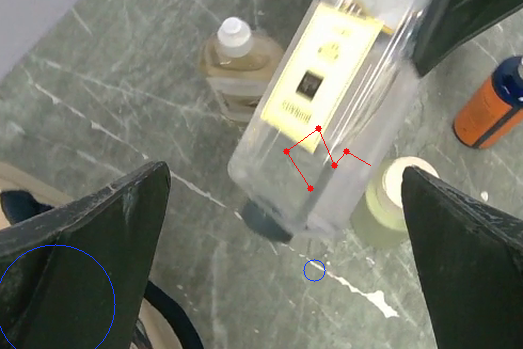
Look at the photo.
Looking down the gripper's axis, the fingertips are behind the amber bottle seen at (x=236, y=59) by 0.22 metres.
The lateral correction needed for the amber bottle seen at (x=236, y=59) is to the left.
